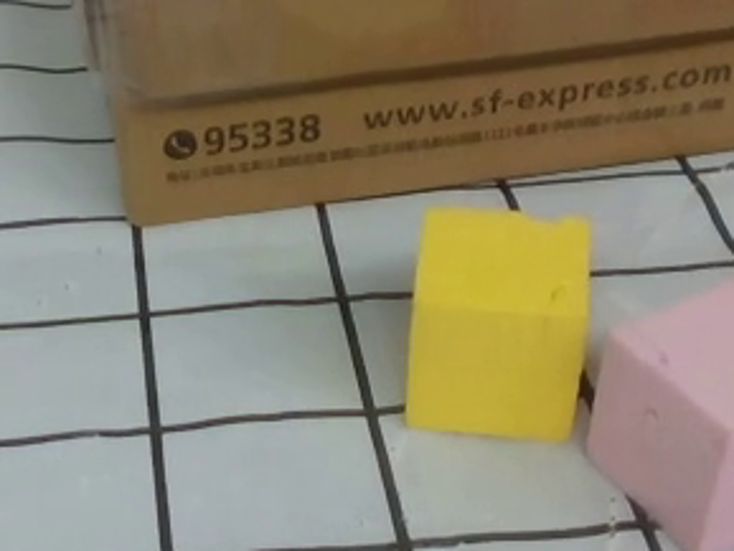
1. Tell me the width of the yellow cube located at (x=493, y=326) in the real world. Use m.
Maybe 0.036 m.
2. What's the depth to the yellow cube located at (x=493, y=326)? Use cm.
31.9 cm, roughly.
